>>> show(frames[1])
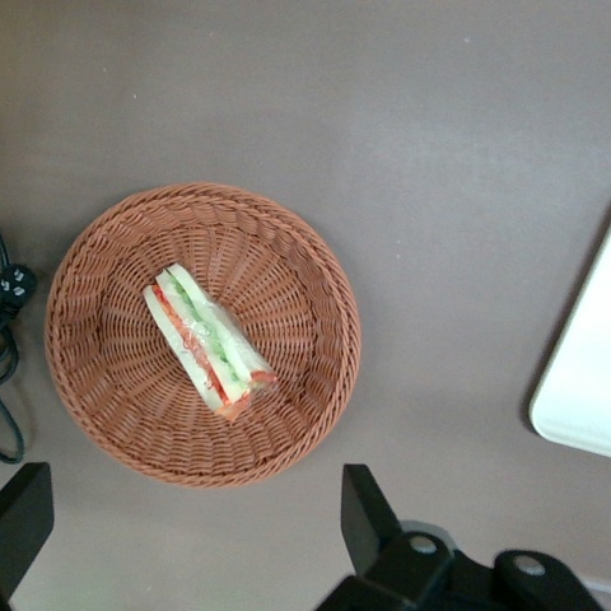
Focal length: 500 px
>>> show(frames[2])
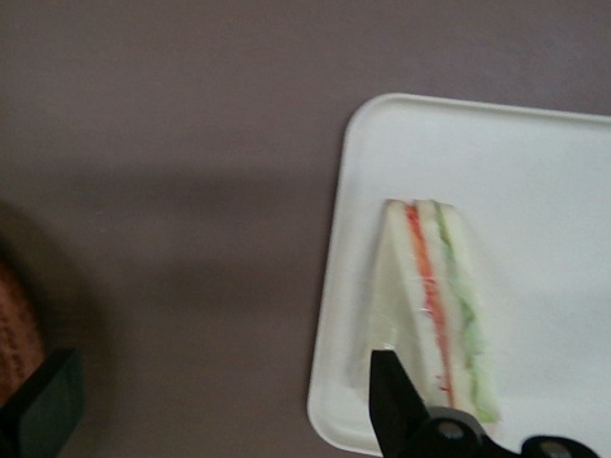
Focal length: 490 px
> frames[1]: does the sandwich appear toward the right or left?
left
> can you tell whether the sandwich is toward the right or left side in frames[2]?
right
